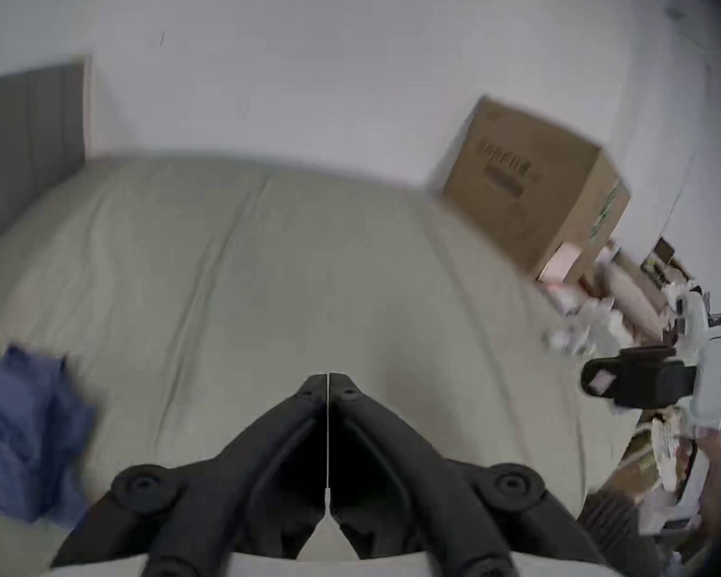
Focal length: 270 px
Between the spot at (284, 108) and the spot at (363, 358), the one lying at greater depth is the spot at (284, 108).
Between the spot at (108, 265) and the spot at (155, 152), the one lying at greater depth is the spot at (155, 152).
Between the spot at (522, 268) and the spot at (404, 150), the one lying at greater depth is the spot at (404, 150).
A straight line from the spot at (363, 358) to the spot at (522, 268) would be 74.8 cm long.
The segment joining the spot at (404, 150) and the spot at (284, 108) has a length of 50.7 cm.
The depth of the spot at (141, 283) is 32.2 cm.
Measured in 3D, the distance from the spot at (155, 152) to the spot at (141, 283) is 68.8 cm.
